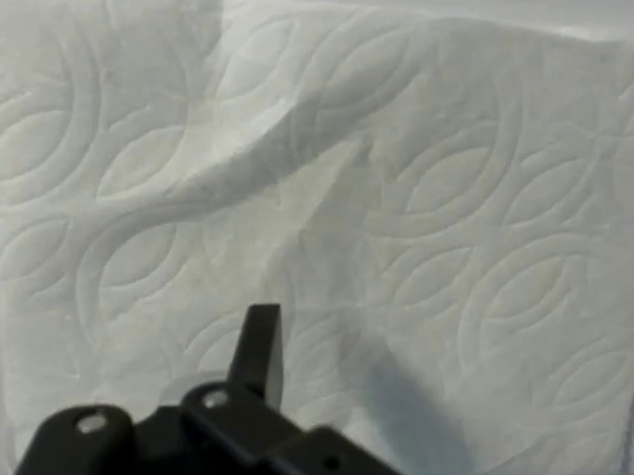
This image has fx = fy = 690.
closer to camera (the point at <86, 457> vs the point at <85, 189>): the point at <86, 457>
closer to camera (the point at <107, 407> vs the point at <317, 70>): the point at <107, 407>
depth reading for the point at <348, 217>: 18.0 cm
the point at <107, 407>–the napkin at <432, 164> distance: 10.1 cm
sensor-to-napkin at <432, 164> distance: 17.6 cm
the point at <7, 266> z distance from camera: 18.4 cm
